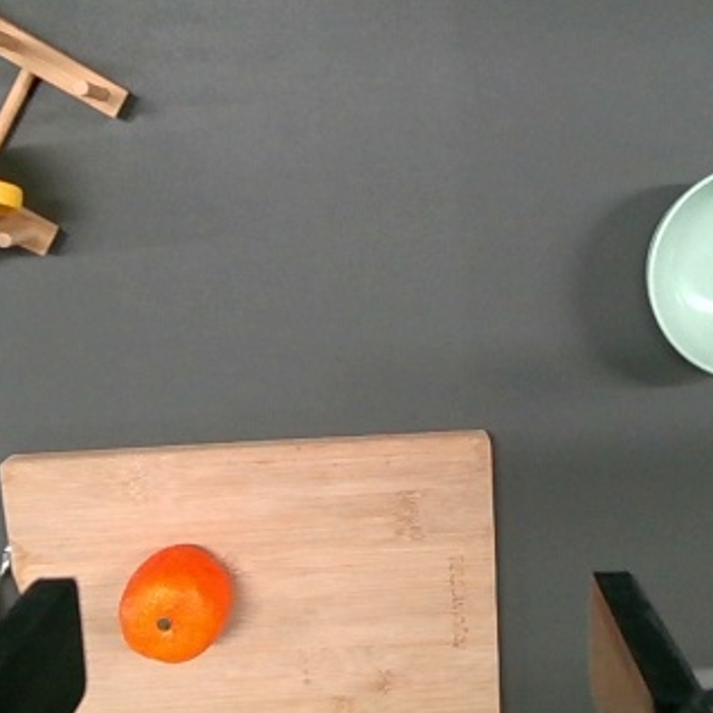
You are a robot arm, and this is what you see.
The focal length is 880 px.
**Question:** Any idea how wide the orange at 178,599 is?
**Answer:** 7.0 cm.

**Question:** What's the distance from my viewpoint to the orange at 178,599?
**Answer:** 54.5 cm.

